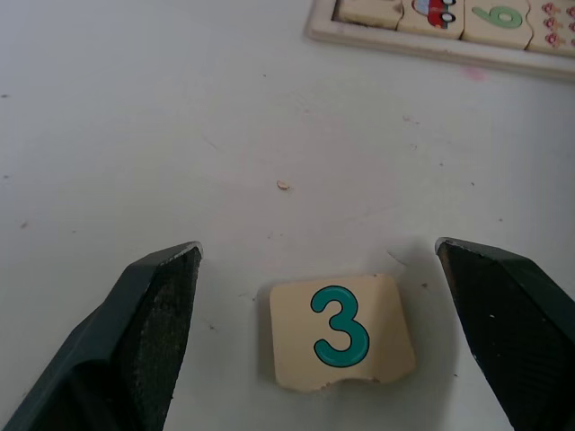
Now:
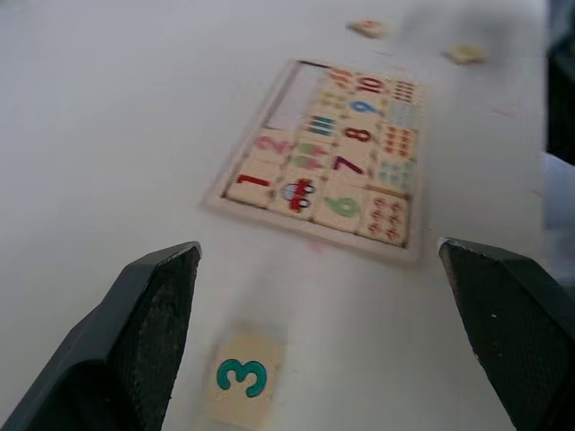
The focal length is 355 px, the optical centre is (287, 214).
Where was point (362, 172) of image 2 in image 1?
out of view
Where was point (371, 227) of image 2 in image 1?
[549, 38]
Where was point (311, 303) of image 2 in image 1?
[493, 139]
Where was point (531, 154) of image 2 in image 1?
out of view
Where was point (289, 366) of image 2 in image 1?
[492, 216]
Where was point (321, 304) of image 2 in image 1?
[507, 140]
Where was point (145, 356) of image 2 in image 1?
on the gripper
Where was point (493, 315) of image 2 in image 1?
on the gripper
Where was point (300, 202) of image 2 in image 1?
[442, 16]
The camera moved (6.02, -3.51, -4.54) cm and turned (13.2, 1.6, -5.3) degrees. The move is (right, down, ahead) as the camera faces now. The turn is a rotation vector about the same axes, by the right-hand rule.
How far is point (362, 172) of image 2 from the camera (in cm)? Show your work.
Match in image 1: out of view, so can't triangulate
Depth ≈ 23.3 cm
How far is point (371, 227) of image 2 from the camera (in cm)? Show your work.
Match in image 1: (549, 38)
Lens distortion: small
With the camera's turn undone = (549, 38) rotated by (-13.2, -1.6, 5.3) degrees = (526, 155)
Shift in x = 526 - 371 = 155 px
Pixels from centre = 526 - 287 = 239 px
Depth = (focal length × move right - pixels from centre × move ahead) / shift = (355 × 6.02 - 239 × (-4.54)) / 155 = (2137.1 - (-1085.06)) / 155 = 3222.16 / 155 = 20.8 cm
